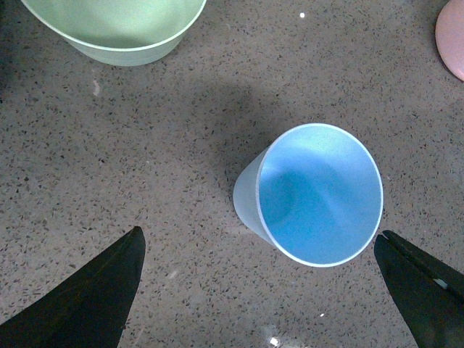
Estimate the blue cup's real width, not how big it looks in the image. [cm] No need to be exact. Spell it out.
Seven centimetres.
